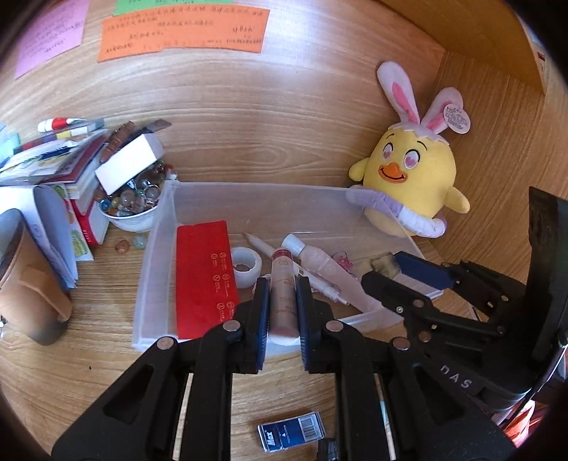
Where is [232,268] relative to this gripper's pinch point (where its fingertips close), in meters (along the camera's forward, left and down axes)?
(0.057, 0.046, 0.000)

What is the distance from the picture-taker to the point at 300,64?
22.2 centimetres

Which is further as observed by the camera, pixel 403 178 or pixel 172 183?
pixel 403 178

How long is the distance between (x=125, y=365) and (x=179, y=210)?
0.170m

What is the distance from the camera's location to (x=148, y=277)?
0.395ft

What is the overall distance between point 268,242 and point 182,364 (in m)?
0.209

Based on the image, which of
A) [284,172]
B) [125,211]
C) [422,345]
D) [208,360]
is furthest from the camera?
[284,172]

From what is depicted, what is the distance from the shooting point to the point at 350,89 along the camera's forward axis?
26.4cm

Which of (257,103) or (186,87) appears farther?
(257,103)

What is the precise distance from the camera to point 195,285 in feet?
0.553

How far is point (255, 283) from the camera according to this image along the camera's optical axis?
0.659ft

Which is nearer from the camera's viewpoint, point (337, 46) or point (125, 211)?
point (125, 211)

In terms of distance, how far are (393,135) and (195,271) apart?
0.312 meters

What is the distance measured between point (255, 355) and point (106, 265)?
0.231 metres

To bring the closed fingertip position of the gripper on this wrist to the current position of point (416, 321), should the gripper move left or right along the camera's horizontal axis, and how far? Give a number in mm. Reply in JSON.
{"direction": "right", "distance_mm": 74}

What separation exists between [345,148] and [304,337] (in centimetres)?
33.3

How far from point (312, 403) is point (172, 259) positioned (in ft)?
0.599

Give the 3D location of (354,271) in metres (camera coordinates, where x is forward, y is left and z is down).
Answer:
(0.259, -0.088, 0.052)

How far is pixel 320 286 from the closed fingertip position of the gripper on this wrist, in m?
0.085

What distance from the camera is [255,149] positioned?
0.966ft

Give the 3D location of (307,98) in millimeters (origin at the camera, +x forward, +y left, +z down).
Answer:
(261, -33, -181)

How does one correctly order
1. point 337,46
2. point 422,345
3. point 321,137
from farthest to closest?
1. point 321,137
2. point 337,46
3. point 422,345

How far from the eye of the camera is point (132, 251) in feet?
0.700

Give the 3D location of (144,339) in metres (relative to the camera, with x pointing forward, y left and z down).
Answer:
(0.091, 0.078, 0.061)

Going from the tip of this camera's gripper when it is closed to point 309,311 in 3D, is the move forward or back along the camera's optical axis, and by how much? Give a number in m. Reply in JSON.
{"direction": "back", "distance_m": 0.044}

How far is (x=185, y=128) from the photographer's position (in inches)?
9.42

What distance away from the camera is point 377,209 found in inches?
10.62
